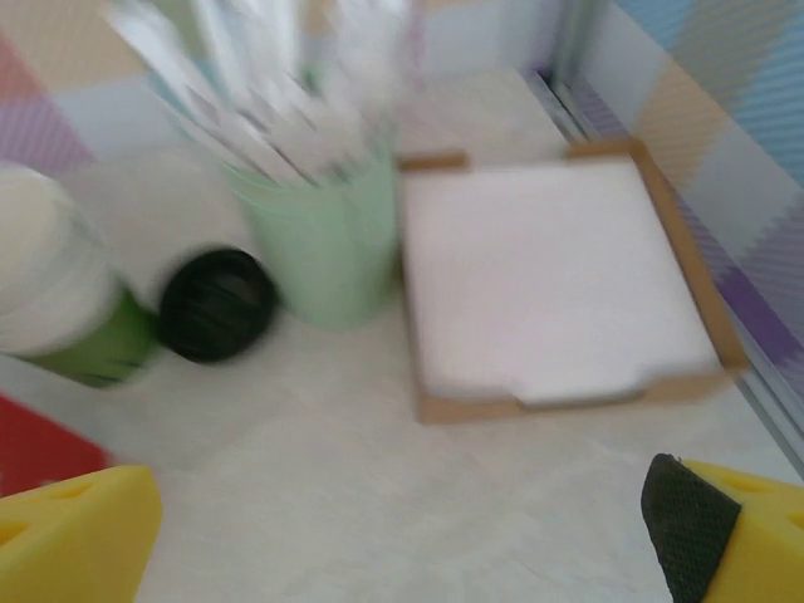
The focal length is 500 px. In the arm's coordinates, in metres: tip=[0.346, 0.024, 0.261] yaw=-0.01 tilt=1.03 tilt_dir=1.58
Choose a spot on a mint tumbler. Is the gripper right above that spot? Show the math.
Mint tumbler: at (329, 259)
Spot straight below the gripper: (417, 579)
Offset right in the picture ≈ -0.051 m
Offset up in the picture ≈ 0.176 m
Picture right, in the arm's axes = (cos(yaw), sin(yaw)) = (cos(-0.01), sin(-0.01)) = (1.000, -0.010)
Picture up, in the arm's axes = (-sin(yaw), cos(yaw)) = (0.010, 1.000)
Move = offset right × picture right + offset up × picture up = -0.051 × (1.000, -0.010) + 0.176 × (0.010, 1.000) = (-0.049, 0.177) m
Goal = tip + move = (0.346, 0.024) + (-0.049, 0.177) = (0.297, 0.201) m
Distance to move = √((-0.049)² + 0.177²) = 0.184 m
Lined up (within 0.02 m)? 0.184 ≥ 0.02, so no
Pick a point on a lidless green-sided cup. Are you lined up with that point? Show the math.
Lidless green-sided cup: at (69, 313)
Spot straight below the gripper: (417, 579)
Offset right in the picture ≈ -0.189 m
Offset up in the picture ≈ 0.124 m
Picture right, in the arm's axes = (cos(yaw), sin(yaw)) = (cos(-0.01), sin(-0.01)) = (1.000, -0.010)
Picture up, in the arm's axes = (-sin(yaw), cos(yaw)) = (0.010, 1.000)
Move = offset right × picture right + offset up × picture up = -0.189 × (1.000, -0.010) + 0.124 × (0.010, 1.000) = (-0.188, 0.126) m
Goal = tip + move = (0.346, 0.024) + (-0.188, 0.126) = (0.158, 0.150) m
Distance to move = √((-0.188)² + 0.126²) = 0.226 m
Lined up (within 0.02 m)? 0.226 ≥ 0.02, so no
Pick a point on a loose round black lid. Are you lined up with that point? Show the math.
Loose round black lid: at (216, 303)
Spot straight below the gripper: (417, 579)
Offset right in the picture ≈ -0.150 m
Offset up in the picture ≈ 0.188 m
Picture right, in the arm's axes = (cos(yaw), sin(yaw)) = (cos(-0.01), sin(-0.01)) = (1.000, -0.010)
Picture up, in the arm's axes = (-sin(yaw), cos(yaw)) = (0.010, 1.000)
Move = offset right × picture right + offset up × picture up = -0.150 × (1.000, -0.010) + 0.188 × (0.010, 1.000) = (-0.148, 0.190) m
Goal = tip + move = (0.346, 0.024) + (-0.148, 0.190) = (0.198, 0.214) m
Distance to move = √((-0.148)² + 0.190²) = 0.241 m
Lined up (within 0.02 m)? 0.241 ≥ 0.02, so no
